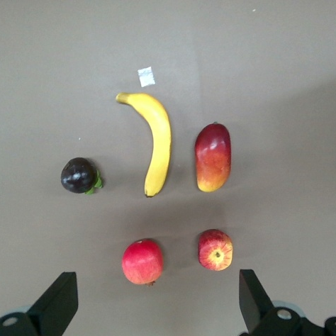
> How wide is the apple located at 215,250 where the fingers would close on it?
6.2 centimetres.
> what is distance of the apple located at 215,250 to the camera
48.7 centimetres.
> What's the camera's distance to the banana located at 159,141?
47.3 centimetres.
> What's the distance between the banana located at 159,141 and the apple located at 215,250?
21.5 centimetres.
